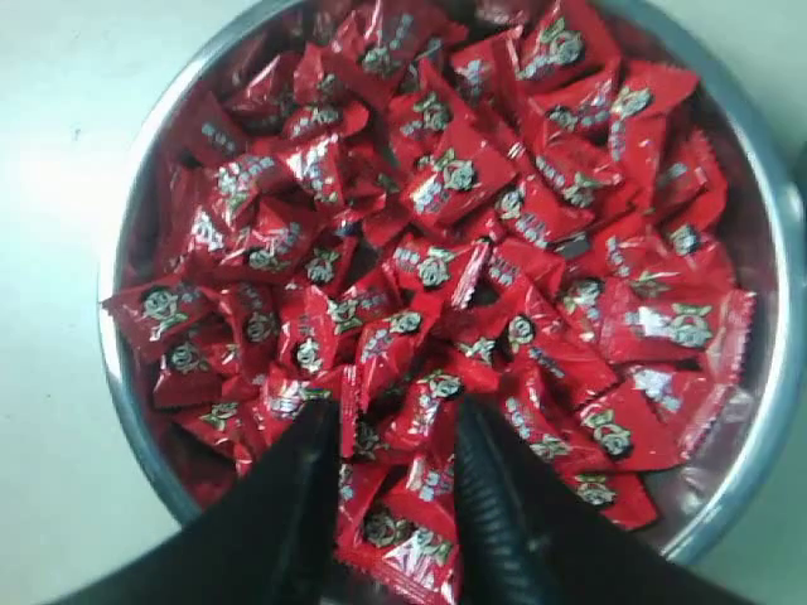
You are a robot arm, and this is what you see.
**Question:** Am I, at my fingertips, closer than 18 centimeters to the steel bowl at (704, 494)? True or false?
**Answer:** true

